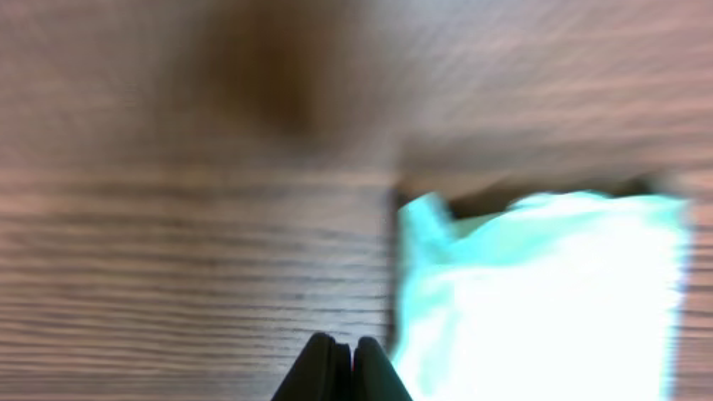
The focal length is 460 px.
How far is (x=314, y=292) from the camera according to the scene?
143 millimetres

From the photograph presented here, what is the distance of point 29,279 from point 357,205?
10.3 centimetres

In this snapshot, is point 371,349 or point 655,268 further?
point 655,268

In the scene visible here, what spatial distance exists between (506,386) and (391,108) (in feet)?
0.31

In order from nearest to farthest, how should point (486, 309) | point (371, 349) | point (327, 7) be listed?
point (371, 349) < point (327, 7) < point (486, 309)

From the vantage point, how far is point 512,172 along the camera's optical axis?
0.13 metres

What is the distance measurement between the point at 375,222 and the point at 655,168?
8.0 centimetres

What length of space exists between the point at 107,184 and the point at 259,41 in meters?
0.06

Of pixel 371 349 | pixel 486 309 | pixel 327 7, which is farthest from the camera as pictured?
pixel 486 309

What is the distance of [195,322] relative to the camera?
0.476 ft

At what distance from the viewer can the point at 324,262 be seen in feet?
0.46

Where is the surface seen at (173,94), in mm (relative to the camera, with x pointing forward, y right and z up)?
(119, -48, 28)

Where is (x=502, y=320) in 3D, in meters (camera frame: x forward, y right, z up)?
(0.137, 0.043, -0.035)

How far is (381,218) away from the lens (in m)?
0.13

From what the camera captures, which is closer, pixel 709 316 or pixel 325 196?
pixel 325 196

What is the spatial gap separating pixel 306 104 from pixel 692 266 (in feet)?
0.42

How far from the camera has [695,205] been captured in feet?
0.45

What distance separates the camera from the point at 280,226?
0.439ft

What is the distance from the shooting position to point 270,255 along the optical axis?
0.14 metres

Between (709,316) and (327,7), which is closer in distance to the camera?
(327,7)

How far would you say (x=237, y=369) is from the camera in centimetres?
15.3

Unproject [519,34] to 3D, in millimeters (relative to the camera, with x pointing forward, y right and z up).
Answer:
(116, 41, 42)

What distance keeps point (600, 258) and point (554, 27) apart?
0.07 metres
